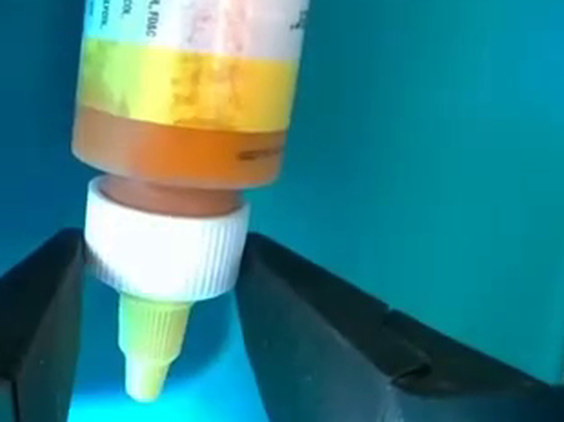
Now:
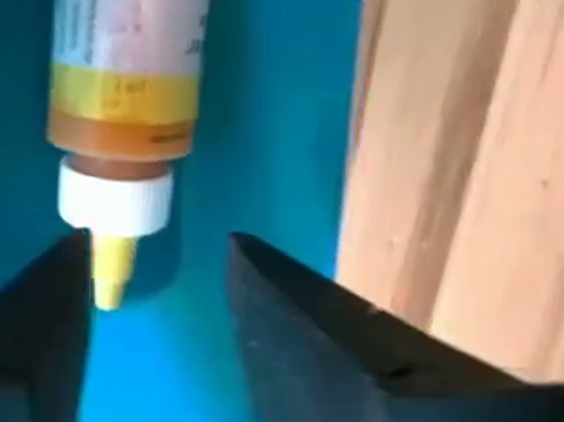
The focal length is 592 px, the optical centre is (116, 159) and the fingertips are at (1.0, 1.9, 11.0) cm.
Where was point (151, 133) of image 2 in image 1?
[240, 146]
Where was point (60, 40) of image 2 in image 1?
[103, 2]
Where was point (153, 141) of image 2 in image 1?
[240, 158]
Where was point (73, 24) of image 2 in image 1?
out of view
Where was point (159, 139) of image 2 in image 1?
[249, 154]
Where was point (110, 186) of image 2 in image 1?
[167, 225]
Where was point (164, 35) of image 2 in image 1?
out of view
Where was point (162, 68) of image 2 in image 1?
[267, 45]
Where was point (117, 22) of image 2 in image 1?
out of view
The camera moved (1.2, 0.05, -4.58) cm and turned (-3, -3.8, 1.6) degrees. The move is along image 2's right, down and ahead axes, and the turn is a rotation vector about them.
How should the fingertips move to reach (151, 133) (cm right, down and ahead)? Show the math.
Same point in image 1: (240, 146)
Lens distortion: small
Without the rotation = (240, 146) rotated by (3, 3.8, -1.6) degrees = (281, 110)
Disparity in x = 281 - 151 = 130 px
Pixels from centre = 281 - 116 = 165 px
Depth = (focal length · move right - pixels from centre · move ahead) / disparity = (592 · 1.2 - 165 · (-4.58)) / 130 = (710.4 - (-755.7)) / 130 = 1466.1 / 130 = 11.3 cm
Right of the camera = (x - centre x) · depth / focal length = (151 - 116) · 11.3 / 592 = 0.7 cm
Down from the camera = (y - centre y) · depth / focal length = (133 - 159) · 11.3 / 592 = -0.5 cm
Offset = (right, down, depth) - fingertips = (0.7, -0.5, 11.3) - (1.0, 1.9, 11.0) = (-0.3, -2.4, 0.3) cm
Between the fingers? no
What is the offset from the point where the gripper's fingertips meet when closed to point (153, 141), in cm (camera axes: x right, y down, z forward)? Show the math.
Same point in image 1: (240, 158)
Lens distortion: small
Without the rotation = (240, 158) rotated by (3, 3.8, -1.6) degrees = (281, 123)
Disparity in x = 281 - 153 = 128 px
Pixels from centre = 281 - 116 = 165 px
Depth = (focal length · move right - pixels from centre · move ahead) / disparity = (592 · 1.2 - 165 · (-4.58)) / 128 = (710.4 - (-755.7)) / 128 = 1466.1 / 128 = 11.5 cm
Right of the camera = (x - centre x) · depth / focal length = (153 - 116) · 11.5 / 592 = 0.7 cm
Down from the camera = (y - centre y) · depth / focal length = (141 - 159) · 11.5 / 592 = -0.3 cm
Offset = (right, down, depth) - fingertips = (0.7, -0.3, 11.5) - (1.0, 1.9, 11.0) = (-0.3, -2.2, 0.5) cm
Between the fingers? no
